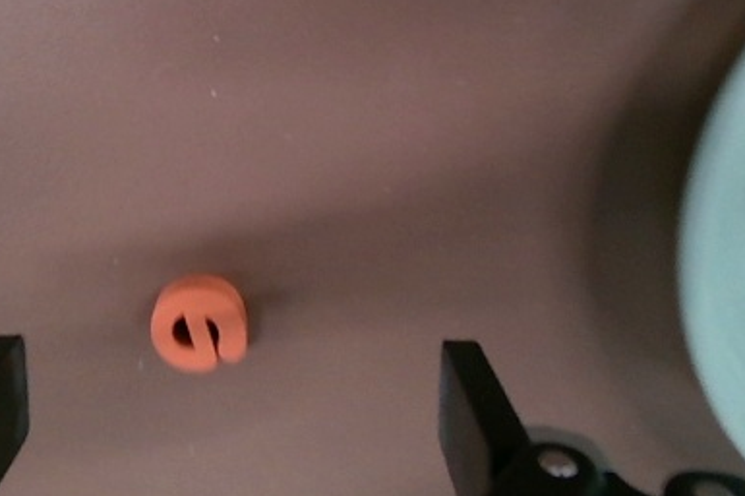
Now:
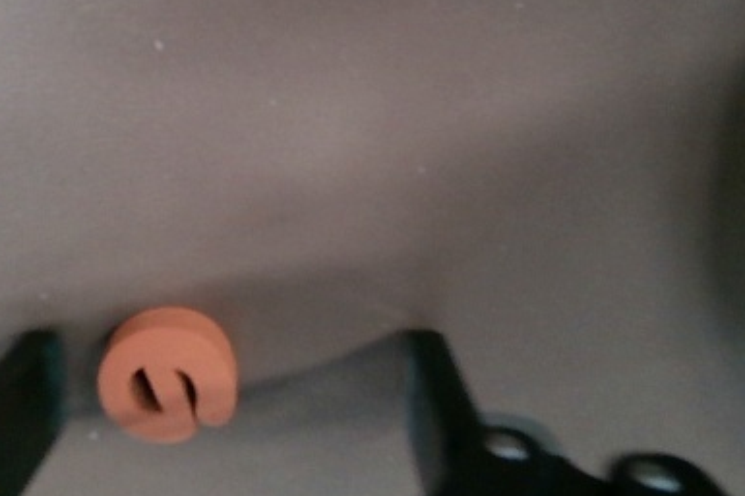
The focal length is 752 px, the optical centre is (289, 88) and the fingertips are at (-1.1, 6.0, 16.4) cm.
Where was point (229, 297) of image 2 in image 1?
[246, 269]
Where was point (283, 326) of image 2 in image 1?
[283, 292]
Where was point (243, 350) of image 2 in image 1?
[253, 308]
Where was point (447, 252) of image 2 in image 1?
[401, 245]
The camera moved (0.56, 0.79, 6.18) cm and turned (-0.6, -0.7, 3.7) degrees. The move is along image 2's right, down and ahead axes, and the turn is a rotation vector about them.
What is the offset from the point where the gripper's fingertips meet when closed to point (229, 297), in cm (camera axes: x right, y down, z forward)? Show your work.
Match in image 1: (246, 269)
Lens distortion: small
With the camera's turn undone = (246, 269) rotated by (0.6, 0.7, -3.7) degrees = (267, 263)
Parallax in x = 267 − 229 = 38 px
Pixels from centre = 267 − 289 = -22 px
Depth = (focal length × move right − pixels from centre × move ahead) / parallax = (752 × 0.56 − (-22) × 6.18) / 38 = (421.12 − (-135.96)) / 38 = 557.08 / 38 = 14.7 cm
Right of the camera = (x − centre x) × depth / focal length = (229 − 289) × 14.7 / 752 = -1.2 cm
Down from the camera = (y − centre y) × depth / focal length = (297 − 88) × 14.7 / 752 = 4.1 cm
Offset = (right, down, depth) − fingertips = (-1.2, 4.1, 14.7) − (-1.1, 6.0, 16.4) = (-0.1, -1.9, -1.7) cm
Would the fingertips close on that exact spot? no
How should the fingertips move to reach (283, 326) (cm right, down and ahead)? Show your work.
Match in image 1: (283, 292)
Lens distortion: small
With the camera's turn undone = (283, 292) rotated by (0.6, 0.7, -3.7) degrees = (305, 283)
Parallax in y = 283 − 326 = -43 px
Pixels from centre = 283 − 88 = 195 px
Depth = (focal length × move down − pixels from centre × move ahead) / parallax = (752 × 0.79 − 195 × 6.18) / (-43) = (594.08 − 1205.1) / (-43) = -611.02 / (-43) = 14.2 cm
Right of the camera = (x − centre x) × depth / focal length = (283 − 289) × 14.2 / 752 = -0.1 cm
Down from the camera = (y − centre y) × depth / focal length = (326 − 88) × 14.2 / 752 = 4.5 cm
Offset = (right, down, depth) − fingertips = (-0.1, 4.5, 14.2) − (-1.1, 6.0, 16.4) = (1.0, -1.5, -2.2) cm
Would the fingertips close on that exact spot? maybe
